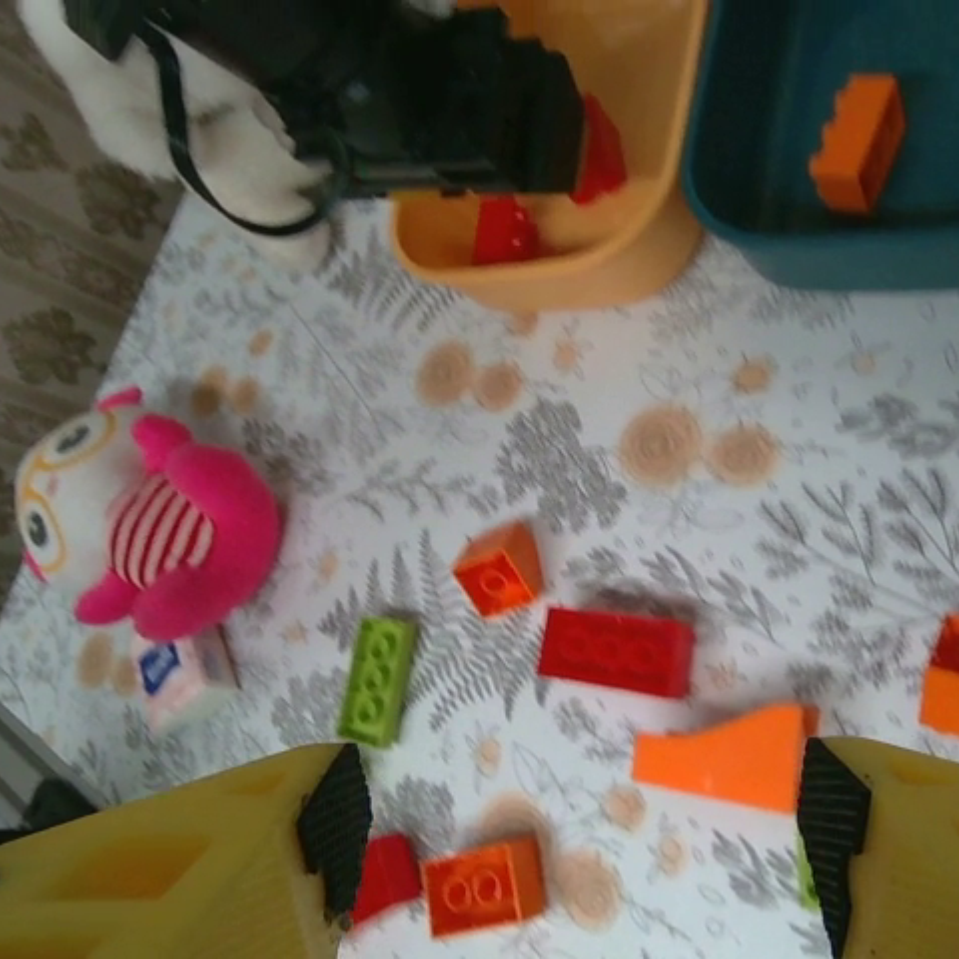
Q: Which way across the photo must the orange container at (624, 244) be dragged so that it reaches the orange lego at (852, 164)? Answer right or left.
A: Right
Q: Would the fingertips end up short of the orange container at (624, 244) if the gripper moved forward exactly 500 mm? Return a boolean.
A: False
